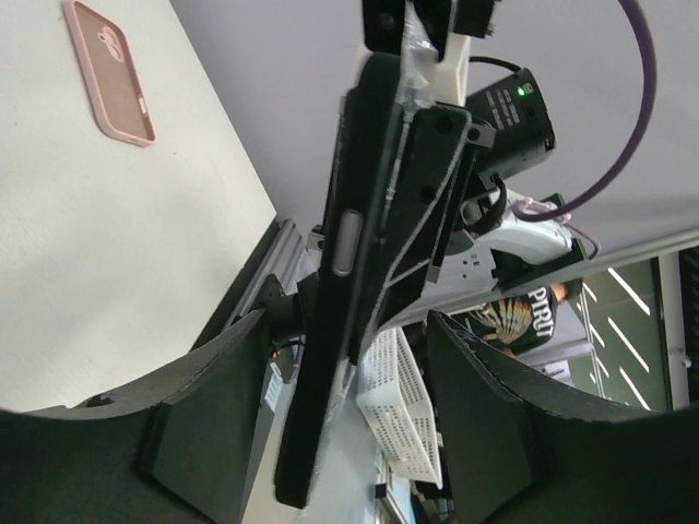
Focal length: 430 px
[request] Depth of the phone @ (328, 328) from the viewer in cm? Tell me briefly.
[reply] The depth at the phone @ (328, 328) is 13.1 centimeters.
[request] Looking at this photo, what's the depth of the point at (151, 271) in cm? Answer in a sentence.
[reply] The point at (151, 271) appears at a camera distance of 44.8 centimeters.
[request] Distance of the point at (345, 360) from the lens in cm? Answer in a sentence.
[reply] The point at (345, 360) has a depth from the camera of 15.0 centimeters.
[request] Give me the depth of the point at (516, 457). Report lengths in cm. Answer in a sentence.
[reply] From the viewpoint of this photo, the point at (516, 457) is 6.8 centimeters away.
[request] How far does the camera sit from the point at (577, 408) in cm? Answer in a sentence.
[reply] The distance between the lens and the point at (577, 408) is 6.5 centimeters.
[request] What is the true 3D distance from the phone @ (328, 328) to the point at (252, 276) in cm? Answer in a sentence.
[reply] The distance from the phone @ (328, 328) to the point at (252, 276) is 55.0 centimeters.
